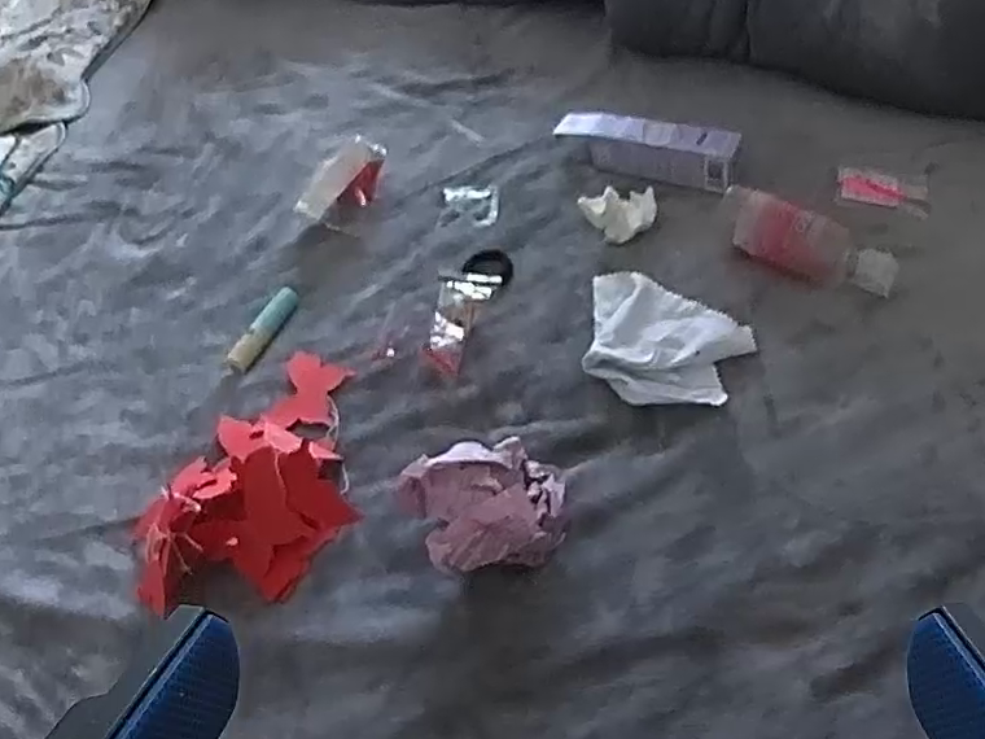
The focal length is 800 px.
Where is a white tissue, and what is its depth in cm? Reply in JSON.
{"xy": [659, 355], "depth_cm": 45.5}
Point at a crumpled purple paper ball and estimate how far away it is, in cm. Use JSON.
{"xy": [490, 506], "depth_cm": 35.6}
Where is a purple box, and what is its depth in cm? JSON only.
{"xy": [655, 148], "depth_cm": 57.4}
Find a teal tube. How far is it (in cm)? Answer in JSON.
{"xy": [261, 329], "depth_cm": 50.2}
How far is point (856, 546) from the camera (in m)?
0.370
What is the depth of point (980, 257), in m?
0.502
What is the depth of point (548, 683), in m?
0.338
